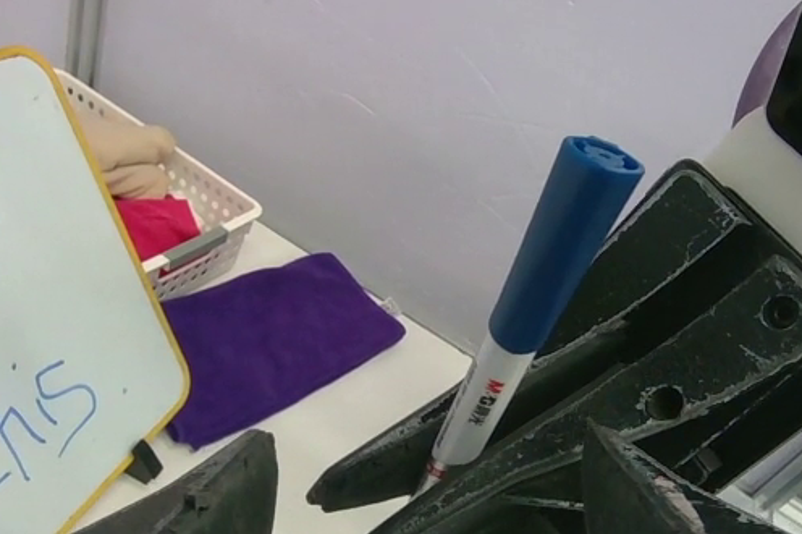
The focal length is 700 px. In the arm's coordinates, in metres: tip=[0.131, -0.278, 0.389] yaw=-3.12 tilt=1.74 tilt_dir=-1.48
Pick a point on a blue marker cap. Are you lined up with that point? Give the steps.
Blue marker cap: pixel (594, 173)
Spot straight below the gripper: (427, 442)
Gap right in the image ≈ -0.004 m
Gap up in the image ≈ -0.015 m (as if seen from straight overhead; perspective puts the point's pixel above the landing spot)
Image right, in the arm's axes = (cos(yaw), sin(yaw)) = (cos(-3.12), sin(-3.12)) = (-1.000, -0.022)
Image up, in the arm's axes = (-sin(yaw), cos(yaw)) = (0.022, -1.000)
Move = gap right × image right + gap up × image up = -0.004 × (-1.000, -0.022) + (-0.015) × (0.022, -1.000) = (0.004, 0.015) m
New position = tip + move = (0.131, -0.278) + (0.004, 0.015) = (0.135, -0.263) m
Distance to move = √(0.004² + 0.015²) = 0.016 m
Lined up (within 0.02 m)? 0.016 < 0.02, so yes
